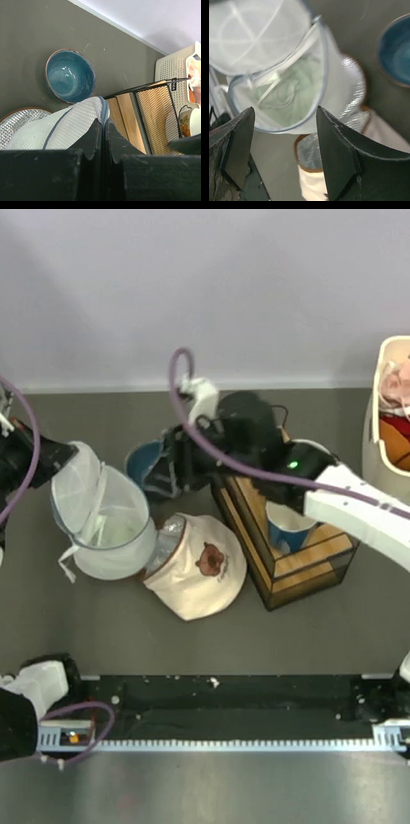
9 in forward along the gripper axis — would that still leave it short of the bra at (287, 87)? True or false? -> false
